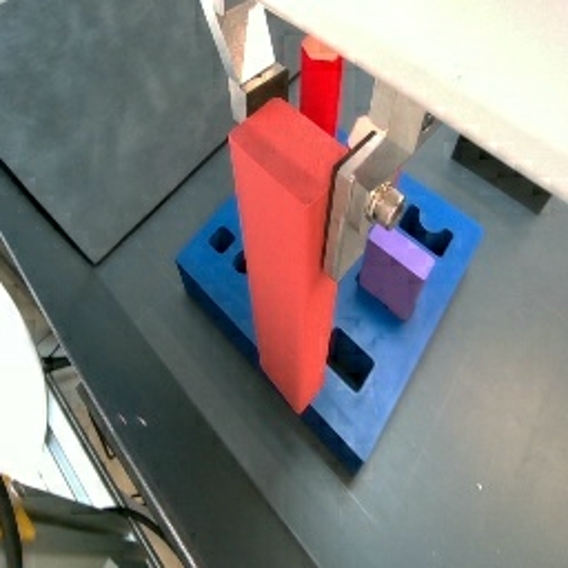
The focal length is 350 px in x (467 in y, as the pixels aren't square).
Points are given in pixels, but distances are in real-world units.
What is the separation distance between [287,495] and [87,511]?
15.8 centimetres

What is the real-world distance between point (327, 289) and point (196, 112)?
0.370m

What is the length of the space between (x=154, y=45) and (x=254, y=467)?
389 millimetres

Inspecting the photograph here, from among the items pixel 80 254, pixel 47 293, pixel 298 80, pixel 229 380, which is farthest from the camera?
pixel 298 80

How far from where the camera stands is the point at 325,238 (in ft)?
0.447

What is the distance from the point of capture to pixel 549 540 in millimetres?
286

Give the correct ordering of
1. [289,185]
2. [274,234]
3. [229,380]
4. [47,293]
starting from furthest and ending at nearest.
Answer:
[229,380]
[47,293]
[274,234]
[289,185]

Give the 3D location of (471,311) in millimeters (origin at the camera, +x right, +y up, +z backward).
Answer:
(212, -21, -376)

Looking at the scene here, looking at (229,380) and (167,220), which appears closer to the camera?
(229,380)

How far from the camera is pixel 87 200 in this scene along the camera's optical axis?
39.7 centimetres

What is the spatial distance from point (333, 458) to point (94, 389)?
0.209m

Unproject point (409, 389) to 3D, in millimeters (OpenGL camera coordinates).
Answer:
(130, -76, -342)

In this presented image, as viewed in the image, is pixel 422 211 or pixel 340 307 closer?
pixel 340 307

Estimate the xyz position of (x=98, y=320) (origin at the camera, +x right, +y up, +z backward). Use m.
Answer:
(-0.151, -0.022, -0.292)

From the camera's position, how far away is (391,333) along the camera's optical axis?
312 mm

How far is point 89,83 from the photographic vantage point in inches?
15.42

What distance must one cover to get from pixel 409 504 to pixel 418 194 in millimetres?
237

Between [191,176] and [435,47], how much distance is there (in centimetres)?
43.3

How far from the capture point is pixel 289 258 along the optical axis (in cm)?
14.4

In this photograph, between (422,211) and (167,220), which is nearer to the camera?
(422,211)

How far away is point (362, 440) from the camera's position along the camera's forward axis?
27.4cm

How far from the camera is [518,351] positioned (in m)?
0.355

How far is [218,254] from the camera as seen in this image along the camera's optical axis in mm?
353
